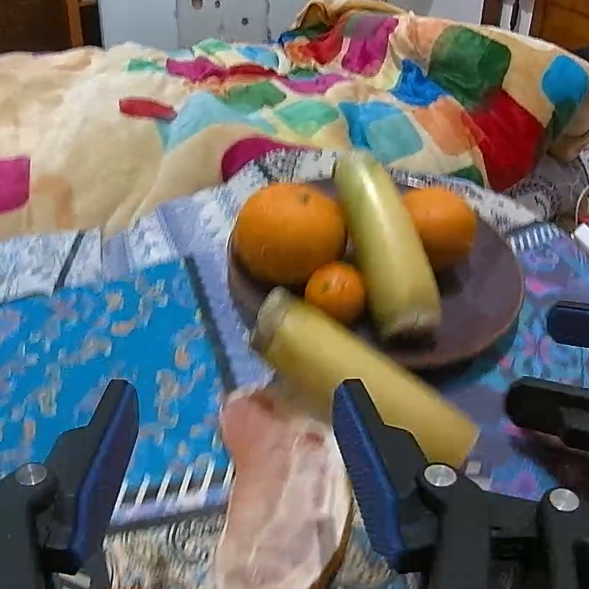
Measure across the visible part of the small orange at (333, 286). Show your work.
True span: about 3.3 cm
Edge pixels: (313, 274), (365, 306)
Apparent span = sqrt((365 - 313)^2 + (306 - 274)^2) = 61 px
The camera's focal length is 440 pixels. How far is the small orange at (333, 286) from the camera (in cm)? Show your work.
Depth = focal length * true span / apparent span = 440 * 3.3 / 61 = 23.8 cm
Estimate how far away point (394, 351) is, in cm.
21.2
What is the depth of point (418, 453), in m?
0.08
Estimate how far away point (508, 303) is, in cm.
23.0
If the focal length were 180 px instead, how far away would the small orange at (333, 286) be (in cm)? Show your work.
Depth = focal length * true span / apparent span = 180 * 3.3 / 61 = 9.7 cm
